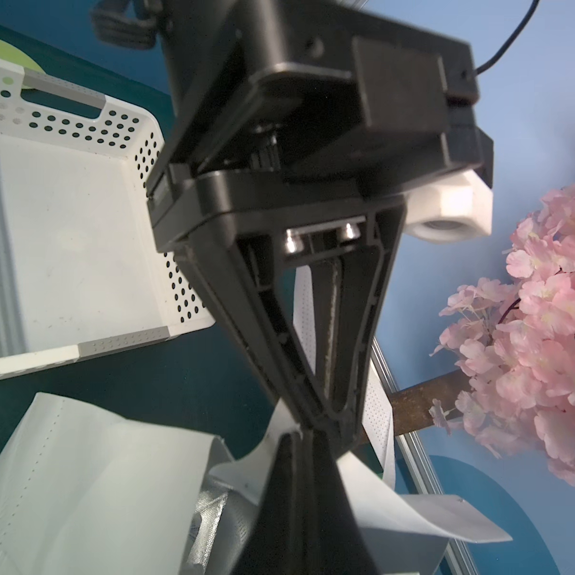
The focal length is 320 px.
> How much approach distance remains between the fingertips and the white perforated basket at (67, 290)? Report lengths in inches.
about 9.7 inches
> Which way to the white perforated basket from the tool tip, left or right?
left
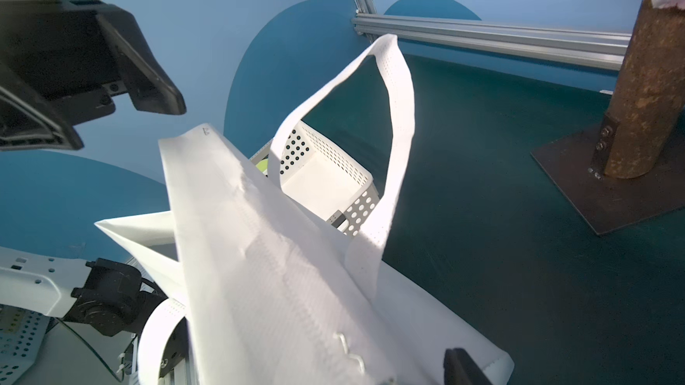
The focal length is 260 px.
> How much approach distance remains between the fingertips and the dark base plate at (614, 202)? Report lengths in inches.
about 8.7 inches
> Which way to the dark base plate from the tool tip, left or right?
right
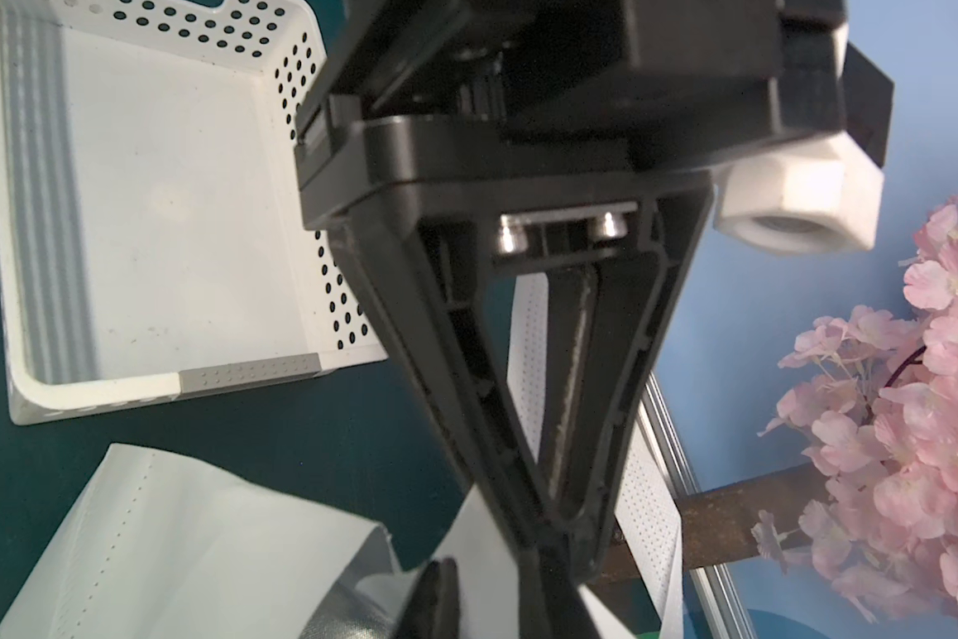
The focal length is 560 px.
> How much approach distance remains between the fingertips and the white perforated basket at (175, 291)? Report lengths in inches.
about 11.0 inches
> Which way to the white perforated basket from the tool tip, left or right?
left
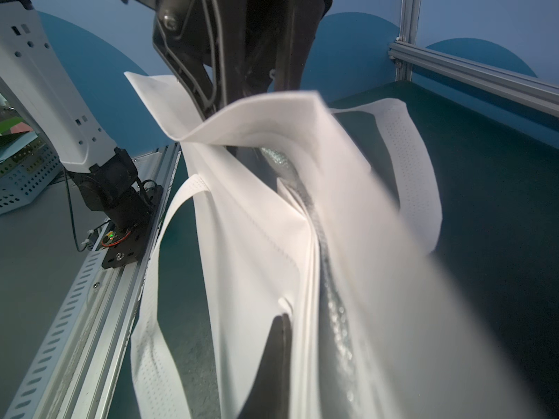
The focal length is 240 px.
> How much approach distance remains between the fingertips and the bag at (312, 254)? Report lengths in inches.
about 0.5 inches
